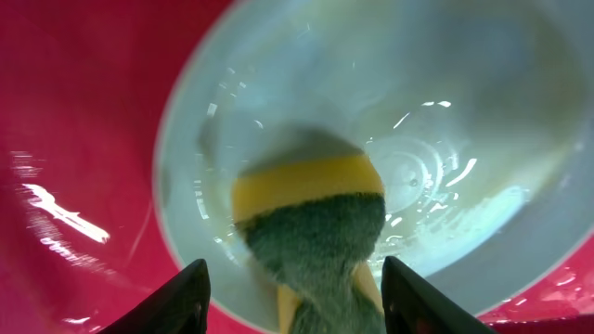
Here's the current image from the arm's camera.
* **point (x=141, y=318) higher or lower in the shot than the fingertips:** Lower.
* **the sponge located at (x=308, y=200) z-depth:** 10.3 cm.
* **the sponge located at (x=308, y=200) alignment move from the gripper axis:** 0.5 cm to the right / 1.6 cm up.
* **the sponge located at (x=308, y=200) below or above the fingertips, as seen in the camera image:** Above.
